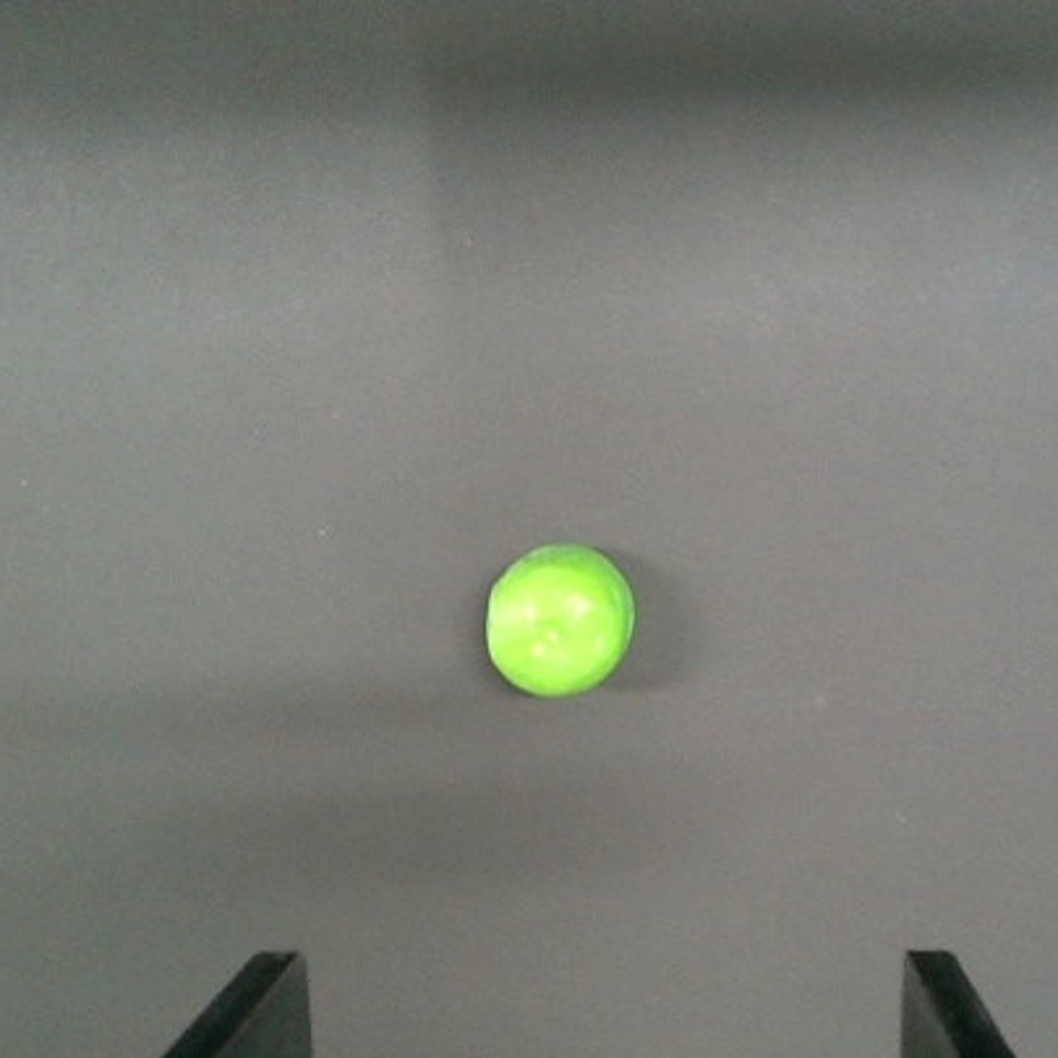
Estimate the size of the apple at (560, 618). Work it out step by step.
Real size ≈ 7.6 cm
Opposite edges: (560, 544), (560, 696)
Apparent size = 696 - 544 = 152 px
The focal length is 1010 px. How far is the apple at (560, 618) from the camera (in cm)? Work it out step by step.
Distance = focal length · real size / apparent size = 1010 · 7.6 / 152 = 50.5 cm
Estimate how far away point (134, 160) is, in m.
0.508
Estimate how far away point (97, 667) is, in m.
0.567
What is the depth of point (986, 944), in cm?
60.1
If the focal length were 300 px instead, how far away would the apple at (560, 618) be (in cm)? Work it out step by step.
Distance = focal length · real size / apparent size = 300 · 7.6 / 152 = 15.0 cm
